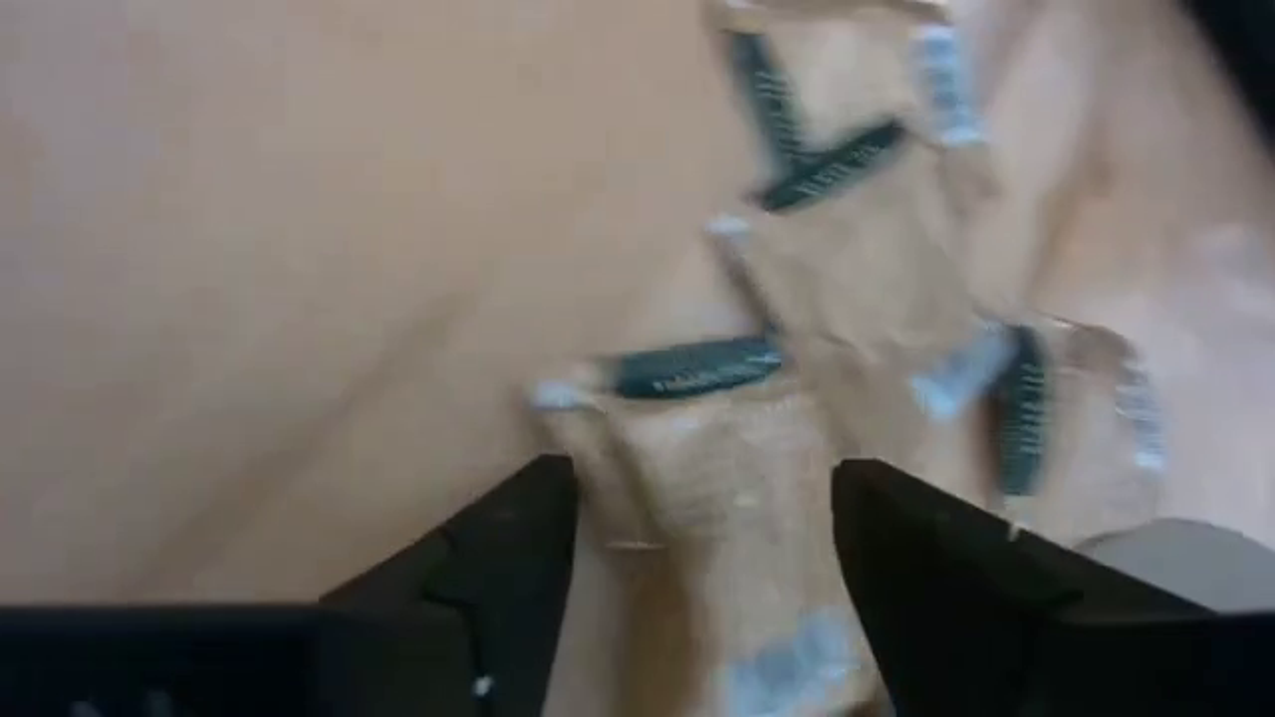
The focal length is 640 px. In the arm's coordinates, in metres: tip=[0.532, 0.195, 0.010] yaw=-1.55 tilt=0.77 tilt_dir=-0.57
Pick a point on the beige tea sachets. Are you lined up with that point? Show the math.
Beige tea sachets: at (738, 469)
Where the gripper would land, going straight down: (703, 469)
Offset right in the image ~ 0.005 m
Offset up in the image ~ 0.000 m
Image right, in the arm's axes = (cos(yaw), sin(yaw)) = (cos(-1.55), sin(-1.55)) = (0.021, -1.000)
Image up, in the arm's axes = (-sin(yaw), cos(yaw)) = (1.000, 0.021)
Move = offset right * image right + offset up * image up = 0.005 * (0.021, -1.000) + 0.000 * (1.000, 0.021) = (0.000, -0.005) m
Goal = tip + move = (0.532, 0.195) + (0.000, -0.005) = (0.532, 0.190) m
Length of the move = sqrt(0.000**2 + (-0.005)**2) = 0.005 m
Lined up (within 0.02 m)? 0.005 < 0.02, so yes
